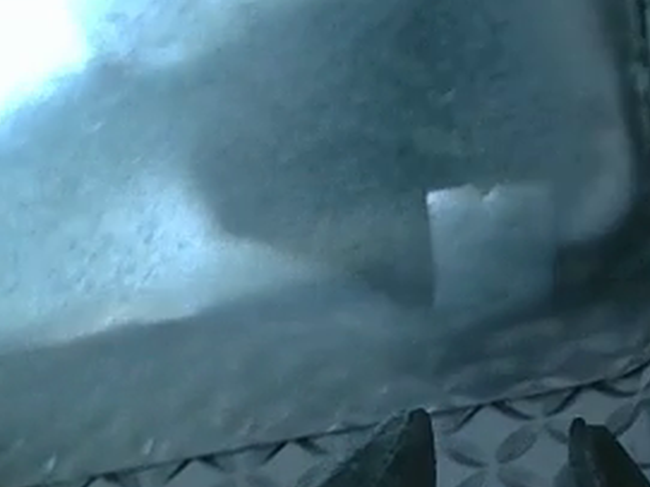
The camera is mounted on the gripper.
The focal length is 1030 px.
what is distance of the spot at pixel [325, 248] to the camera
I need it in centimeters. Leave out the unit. 16.5
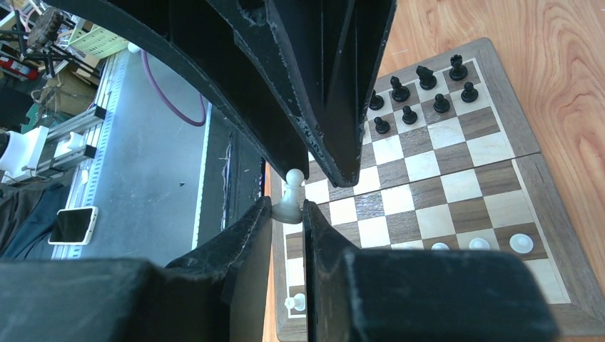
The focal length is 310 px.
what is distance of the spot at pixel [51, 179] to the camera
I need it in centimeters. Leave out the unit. 88.4
